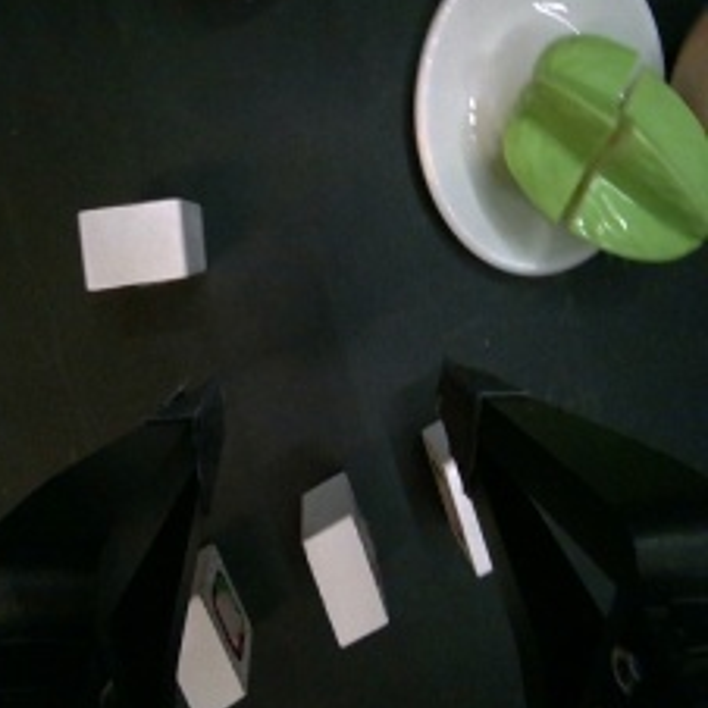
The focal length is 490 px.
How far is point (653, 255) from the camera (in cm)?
17.1
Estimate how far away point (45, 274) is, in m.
0.207
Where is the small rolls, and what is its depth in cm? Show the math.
Location: (343, 556)
Edges: (310, 571), (369, 551)
Size in the image = sqrt((369 - 310)**2 + (571 - 551)**2) = 62 px
Physical size ~ 2.3 cm
Distance from the camera = focal length * physical size / size in the image = 490 * 2.3 / 62 = 18.2 cm
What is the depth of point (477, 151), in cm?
20.0
